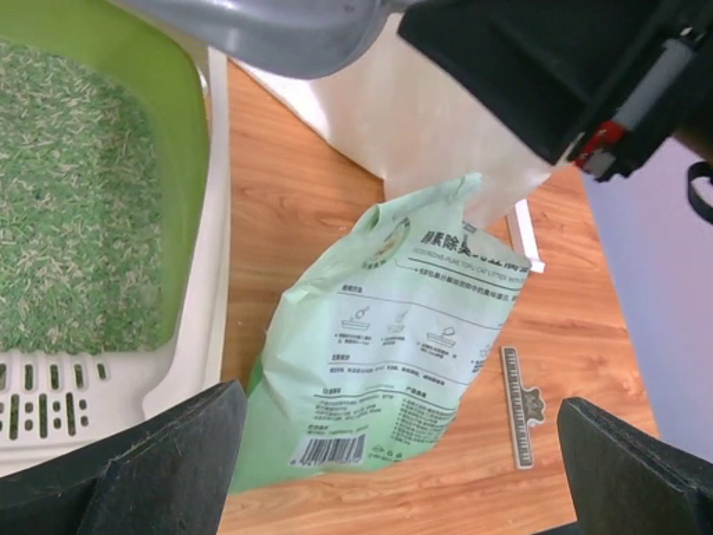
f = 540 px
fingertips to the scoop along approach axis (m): 0.175
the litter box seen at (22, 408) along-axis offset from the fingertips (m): 0.069
